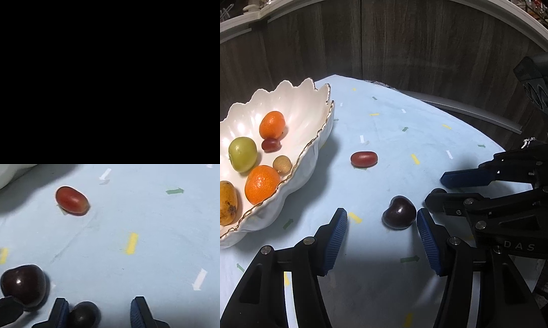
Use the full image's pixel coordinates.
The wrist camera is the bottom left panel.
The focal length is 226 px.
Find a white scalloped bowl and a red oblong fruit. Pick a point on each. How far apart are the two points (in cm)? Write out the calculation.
White scalloped bowl: pixel (7, 169), depth ≈ 16.0 cm
Red oblong fruit: pixel (72, 200), depth ≈ 16.4 cm
Offset across the image ≈ 5.8 cm
Depth offset = 16.4 - 16.0 = 0.4 cm
Distance = √(offset across the image² + depth offset²) = √(5.8² + 0.4²) = 5.8 cm
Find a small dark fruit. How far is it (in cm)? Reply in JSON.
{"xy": [83, 318], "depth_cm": 11.5}
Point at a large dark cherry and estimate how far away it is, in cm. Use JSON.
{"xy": [23, 285], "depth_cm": 12.4}
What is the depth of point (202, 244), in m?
0.136
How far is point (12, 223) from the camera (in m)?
0.178
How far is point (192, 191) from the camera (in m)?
0.160
